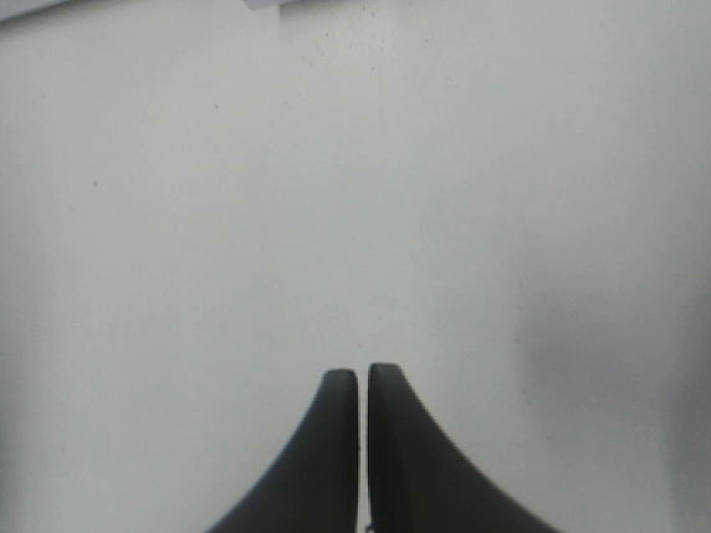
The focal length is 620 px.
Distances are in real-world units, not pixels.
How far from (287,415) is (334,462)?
15.3 cm

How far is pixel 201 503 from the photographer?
233 mm

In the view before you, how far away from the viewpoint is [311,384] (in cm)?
23.2

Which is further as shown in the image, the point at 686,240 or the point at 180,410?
the point at 180,410

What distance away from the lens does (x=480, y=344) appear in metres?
0.22

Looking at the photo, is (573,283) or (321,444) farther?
(573,283)

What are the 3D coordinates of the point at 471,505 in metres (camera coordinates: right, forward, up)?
(0.014, 0.074, -0.028)

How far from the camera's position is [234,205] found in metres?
0.25

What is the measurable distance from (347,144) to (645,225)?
114 millimetres

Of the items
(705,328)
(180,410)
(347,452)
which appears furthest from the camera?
(180,410)

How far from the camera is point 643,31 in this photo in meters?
0.22

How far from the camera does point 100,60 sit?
0.28 metres

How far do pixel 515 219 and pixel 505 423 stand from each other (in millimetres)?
70

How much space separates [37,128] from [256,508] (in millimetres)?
269

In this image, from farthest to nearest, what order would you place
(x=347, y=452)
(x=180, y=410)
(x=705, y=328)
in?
(x=180, y=410) → (x=705, y=328) → (x=347, y=452)

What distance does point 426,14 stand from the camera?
0.25 m

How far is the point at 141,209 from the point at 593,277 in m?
0.18

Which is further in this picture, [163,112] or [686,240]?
[163,112]

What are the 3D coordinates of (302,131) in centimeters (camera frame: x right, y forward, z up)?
(-2.2, 25.3, 5.6)

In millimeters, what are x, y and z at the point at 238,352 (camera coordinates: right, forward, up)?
(-45, 239, -33)

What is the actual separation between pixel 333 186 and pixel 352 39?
68 millimetres

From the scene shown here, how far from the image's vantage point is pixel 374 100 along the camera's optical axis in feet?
0.84

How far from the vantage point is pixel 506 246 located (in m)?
0.22
